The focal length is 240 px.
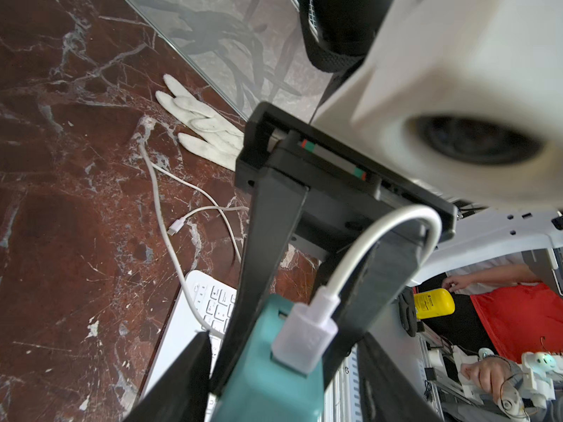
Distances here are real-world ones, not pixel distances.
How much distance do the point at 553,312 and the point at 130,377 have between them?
4.668ft

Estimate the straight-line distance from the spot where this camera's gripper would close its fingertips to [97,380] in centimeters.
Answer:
19.6

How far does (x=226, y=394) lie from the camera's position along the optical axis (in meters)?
0.07

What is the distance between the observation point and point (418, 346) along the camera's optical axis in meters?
0.71

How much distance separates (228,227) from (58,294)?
193 millimetres

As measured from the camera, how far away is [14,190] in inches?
7.89

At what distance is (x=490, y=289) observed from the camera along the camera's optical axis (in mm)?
1091

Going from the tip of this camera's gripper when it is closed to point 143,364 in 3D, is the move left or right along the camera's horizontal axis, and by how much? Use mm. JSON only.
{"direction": "left", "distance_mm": 128}

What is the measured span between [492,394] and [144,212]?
1040 mm

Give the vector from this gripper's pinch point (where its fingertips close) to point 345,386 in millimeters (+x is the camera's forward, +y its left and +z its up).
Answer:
(310, -109, -231)

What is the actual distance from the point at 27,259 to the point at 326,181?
24.6 cm

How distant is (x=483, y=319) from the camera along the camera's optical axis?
1.04 meters

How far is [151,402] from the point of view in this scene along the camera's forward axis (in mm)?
63

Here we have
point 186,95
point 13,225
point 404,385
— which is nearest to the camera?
point 404,385

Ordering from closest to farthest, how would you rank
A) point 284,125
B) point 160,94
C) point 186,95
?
point 284,125, point 160,94, point 186,95

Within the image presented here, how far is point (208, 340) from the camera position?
3.61 inches

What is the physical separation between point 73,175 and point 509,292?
4.944 ft

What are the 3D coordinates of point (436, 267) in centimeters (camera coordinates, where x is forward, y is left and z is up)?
(33.3, -22.0, -7.4)

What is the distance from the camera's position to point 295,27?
1.494ft

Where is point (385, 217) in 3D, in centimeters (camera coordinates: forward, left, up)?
(8.1, -3.6, -0.2)

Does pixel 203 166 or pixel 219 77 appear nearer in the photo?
pixel 203 166

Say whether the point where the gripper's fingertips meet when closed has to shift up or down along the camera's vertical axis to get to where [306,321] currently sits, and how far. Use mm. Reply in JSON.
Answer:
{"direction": "up", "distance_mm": 21}

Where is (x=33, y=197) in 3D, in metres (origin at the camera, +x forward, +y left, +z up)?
(0.208, 0.215, 0.011)

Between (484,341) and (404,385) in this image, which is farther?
(484,341)

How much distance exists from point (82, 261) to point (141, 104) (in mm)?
210

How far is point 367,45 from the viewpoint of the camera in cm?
11.8
